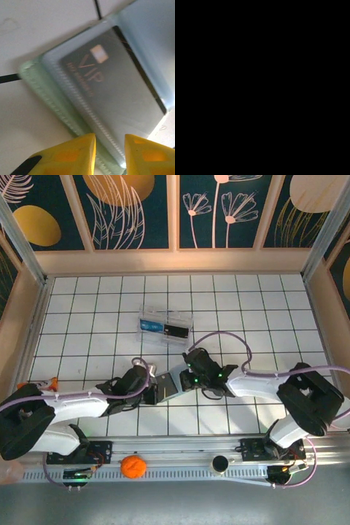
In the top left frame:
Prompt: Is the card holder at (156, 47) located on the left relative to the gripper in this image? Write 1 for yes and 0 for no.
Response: 0

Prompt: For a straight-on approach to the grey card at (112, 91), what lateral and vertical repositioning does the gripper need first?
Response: Right by 2 mm, up by 25 mm.

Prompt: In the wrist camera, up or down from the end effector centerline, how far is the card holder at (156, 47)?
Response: Up by 48 mm.

